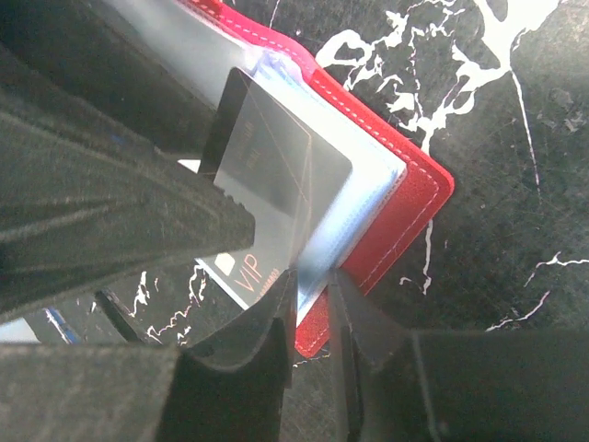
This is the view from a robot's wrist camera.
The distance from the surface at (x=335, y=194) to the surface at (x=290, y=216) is 21 millimeters.
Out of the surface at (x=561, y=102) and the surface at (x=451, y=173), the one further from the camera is the surface at (x=451, y=173).
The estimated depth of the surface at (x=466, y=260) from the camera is 122 millimeters.
